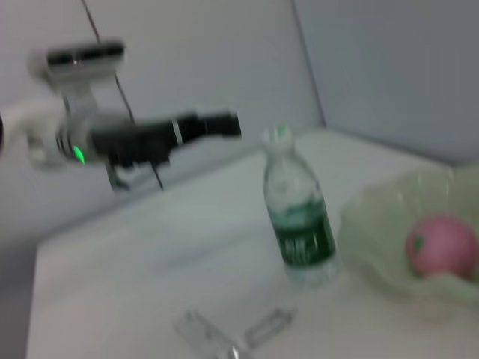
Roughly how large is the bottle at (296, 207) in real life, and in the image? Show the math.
Real size ~ 15.0 cm
Edges: (272, 131), (316, 269)
Size in pixels = sqrt((316 - 272)**2 + (269 - 131)**2) = 145 px
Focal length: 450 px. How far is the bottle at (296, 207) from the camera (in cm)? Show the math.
Depth = focal length * real size / size in pixels = 450 * 15.0 / 145 = 46.6 cm
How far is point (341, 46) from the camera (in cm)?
77.4
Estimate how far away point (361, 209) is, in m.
0.510
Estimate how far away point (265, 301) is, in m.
0.484
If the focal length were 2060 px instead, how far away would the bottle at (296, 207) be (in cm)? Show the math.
Depth = focal length * real size / size in pixels = 2060 * 15.0 / 145 = 213.1 cm
